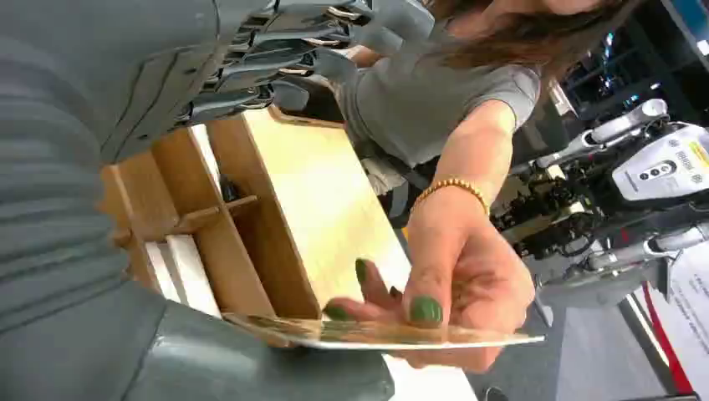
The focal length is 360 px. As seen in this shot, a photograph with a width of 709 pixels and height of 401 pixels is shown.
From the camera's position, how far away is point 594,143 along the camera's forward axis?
1802 millimetres

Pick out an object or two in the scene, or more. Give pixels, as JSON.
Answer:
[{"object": "card", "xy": [375, 333]}]

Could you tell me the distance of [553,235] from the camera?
1933mm
